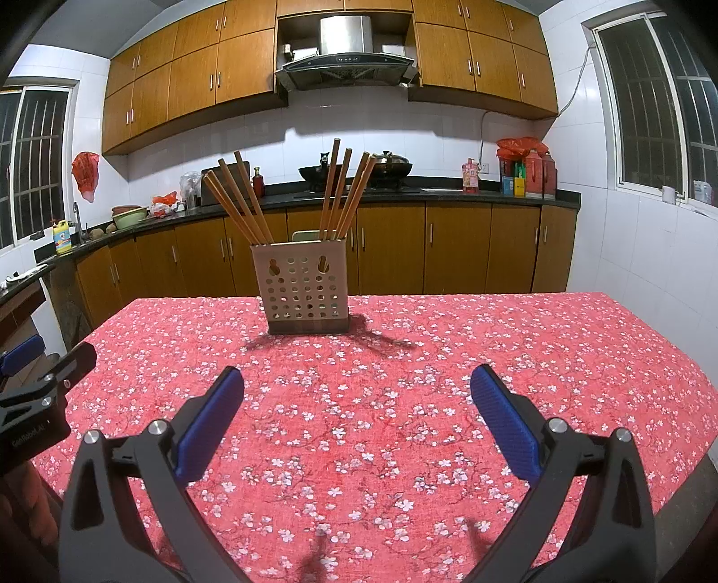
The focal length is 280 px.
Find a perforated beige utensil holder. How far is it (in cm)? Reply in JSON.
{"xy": [303, 276], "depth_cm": 38.0}
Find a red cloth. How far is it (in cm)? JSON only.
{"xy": [357, 462], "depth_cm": 21.0}
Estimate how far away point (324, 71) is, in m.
1.305
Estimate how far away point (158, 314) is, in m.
0.477
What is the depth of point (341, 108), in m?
1.692
